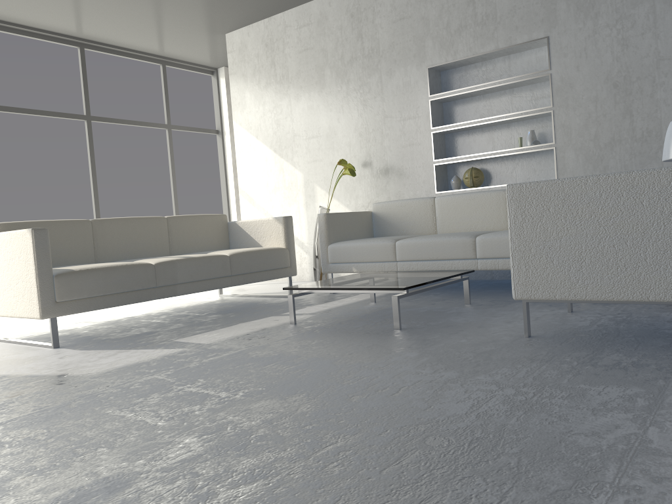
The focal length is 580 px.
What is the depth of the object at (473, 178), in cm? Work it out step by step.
Endpoints: (462, 177), (484, 177)
True size ≈ 16.6 cm
Size in pixels = 484 - 462 = 22 px
Depth = focal length · true size / size in pixels = 580 · 16.6 / 22 = 437.6 cm
